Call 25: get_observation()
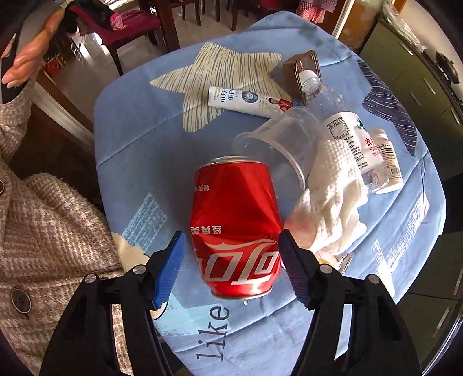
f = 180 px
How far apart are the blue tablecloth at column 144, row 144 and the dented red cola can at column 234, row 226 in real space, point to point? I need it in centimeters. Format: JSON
{"estimate_cm": 16.0}
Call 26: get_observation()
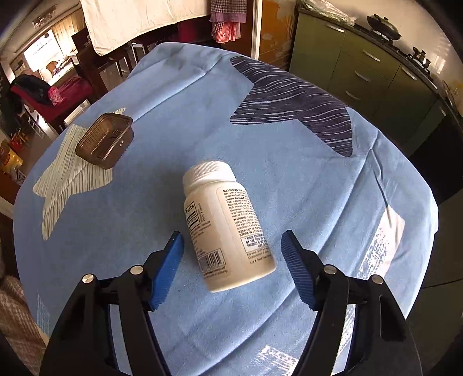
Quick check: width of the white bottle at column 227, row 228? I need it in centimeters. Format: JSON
{"estimate_cm": 4.2}
